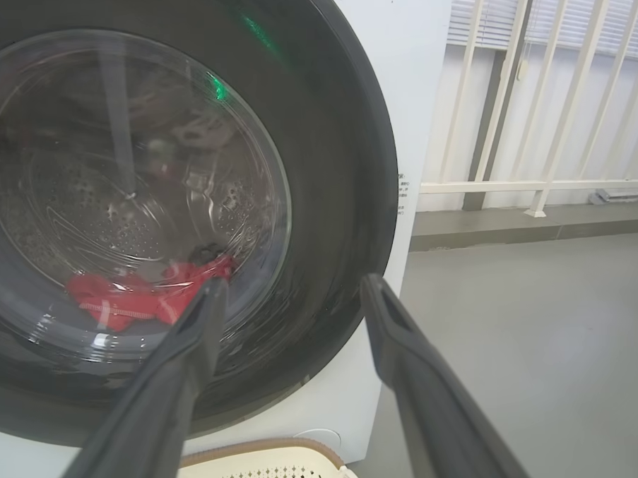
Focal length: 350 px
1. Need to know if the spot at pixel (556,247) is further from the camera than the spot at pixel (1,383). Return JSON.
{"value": true}
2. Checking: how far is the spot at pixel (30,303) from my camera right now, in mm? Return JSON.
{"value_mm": 321}
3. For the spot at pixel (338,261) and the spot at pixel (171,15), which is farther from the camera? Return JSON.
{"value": "spot at pixel (338,261)"}
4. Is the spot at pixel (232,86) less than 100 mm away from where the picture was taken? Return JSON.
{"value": false}
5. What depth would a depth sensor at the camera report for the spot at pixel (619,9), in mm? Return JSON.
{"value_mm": 1519}
